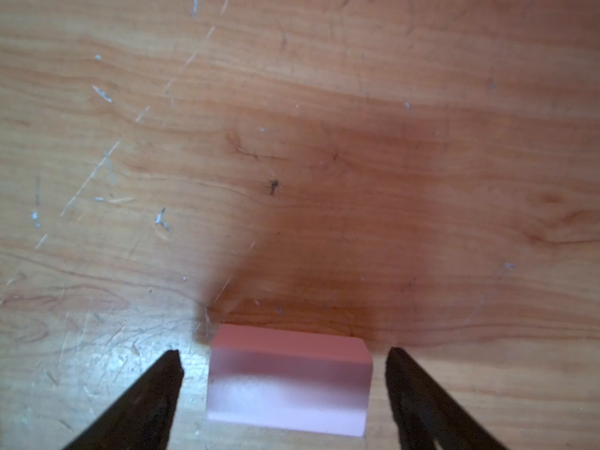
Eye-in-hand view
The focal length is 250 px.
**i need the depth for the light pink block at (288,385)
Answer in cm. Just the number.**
9

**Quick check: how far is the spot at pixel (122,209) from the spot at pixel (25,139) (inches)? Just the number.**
2

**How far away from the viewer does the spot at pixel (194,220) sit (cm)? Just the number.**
10

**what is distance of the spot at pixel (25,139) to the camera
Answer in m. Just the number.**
0.09

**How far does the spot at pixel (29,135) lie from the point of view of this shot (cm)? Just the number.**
9

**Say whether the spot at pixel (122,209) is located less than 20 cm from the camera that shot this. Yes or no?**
Yes

